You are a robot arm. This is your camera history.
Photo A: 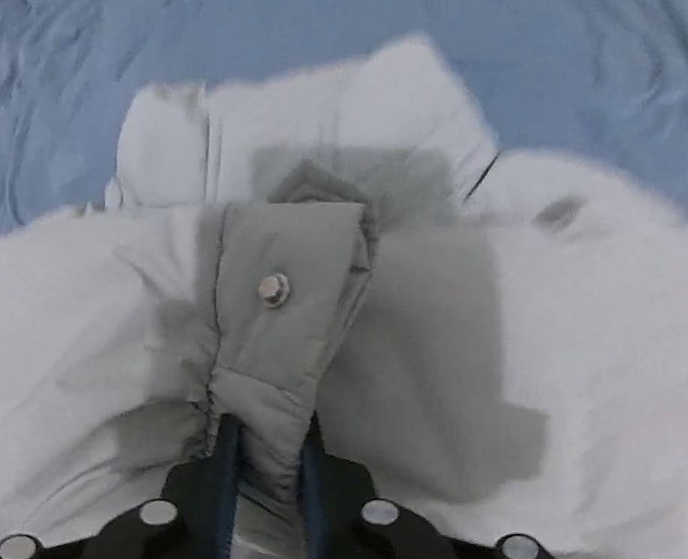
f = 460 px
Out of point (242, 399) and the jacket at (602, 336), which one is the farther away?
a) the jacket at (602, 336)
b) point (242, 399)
a
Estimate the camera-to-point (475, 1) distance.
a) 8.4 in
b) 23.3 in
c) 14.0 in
c
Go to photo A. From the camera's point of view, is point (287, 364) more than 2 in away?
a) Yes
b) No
a
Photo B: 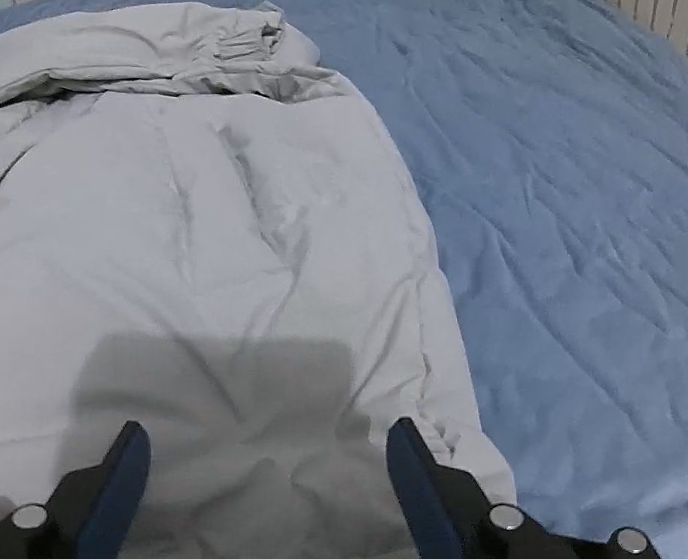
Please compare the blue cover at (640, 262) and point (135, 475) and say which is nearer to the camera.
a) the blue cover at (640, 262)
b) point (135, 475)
b
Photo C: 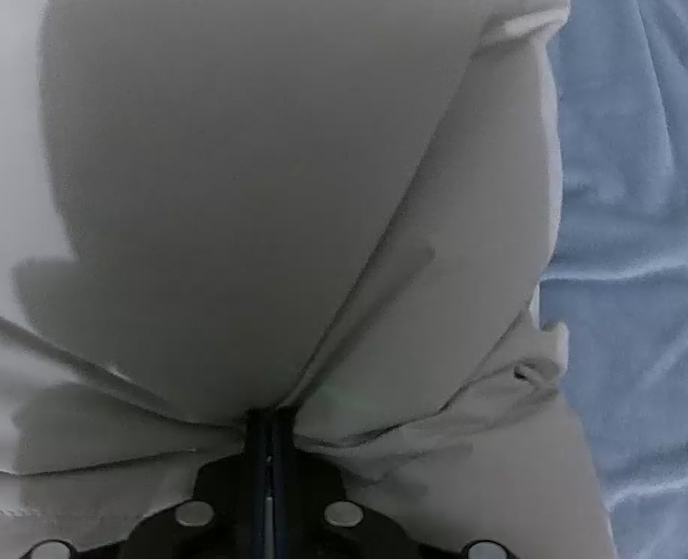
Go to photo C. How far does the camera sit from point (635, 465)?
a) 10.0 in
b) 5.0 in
b
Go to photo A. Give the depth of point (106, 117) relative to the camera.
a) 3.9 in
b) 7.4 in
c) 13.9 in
c
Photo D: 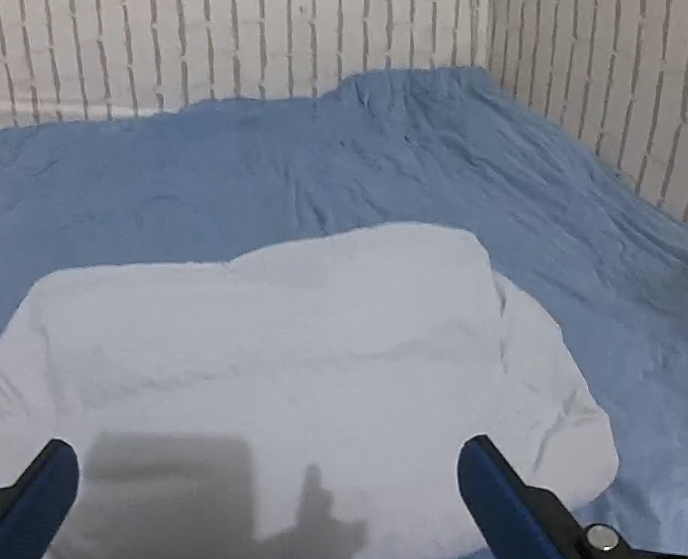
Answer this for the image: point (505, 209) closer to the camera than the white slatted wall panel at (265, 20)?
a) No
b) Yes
b
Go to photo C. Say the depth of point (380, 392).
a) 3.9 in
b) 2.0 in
a
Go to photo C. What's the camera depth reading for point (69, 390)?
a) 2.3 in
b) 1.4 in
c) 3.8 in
c
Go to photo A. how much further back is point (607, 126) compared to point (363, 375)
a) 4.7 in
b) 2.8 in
a
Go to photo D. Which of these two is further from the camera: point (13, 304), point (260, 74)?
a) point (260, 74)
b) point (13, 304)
a
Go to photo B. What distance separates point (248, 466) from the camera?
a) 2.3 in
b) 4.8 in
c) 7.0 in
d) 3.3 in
b
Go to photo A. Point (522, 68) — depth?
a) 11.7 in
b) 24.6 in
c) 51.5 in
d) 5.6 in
a
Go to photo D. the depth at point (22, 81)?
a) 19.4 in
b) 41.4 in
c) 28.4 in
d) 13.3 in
b
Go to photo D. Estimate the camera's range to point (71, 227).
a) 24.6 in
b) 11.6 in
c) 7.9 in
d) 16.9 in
a
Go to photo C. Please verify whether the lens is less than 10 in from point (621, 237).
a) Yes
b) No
a
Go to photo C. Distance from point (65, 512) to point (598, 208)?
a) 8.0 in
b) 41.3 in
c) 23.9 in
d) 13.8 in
a
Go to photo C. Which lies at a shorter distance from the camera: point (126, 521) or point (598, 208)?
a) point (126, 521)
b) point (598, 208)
a
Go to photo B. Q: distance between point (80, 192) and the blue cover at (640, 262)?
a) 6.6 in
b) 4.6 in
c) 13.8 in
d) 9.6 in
c
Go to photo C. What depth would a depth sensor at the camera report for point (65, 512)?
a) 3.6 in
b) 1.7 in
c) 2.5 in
a
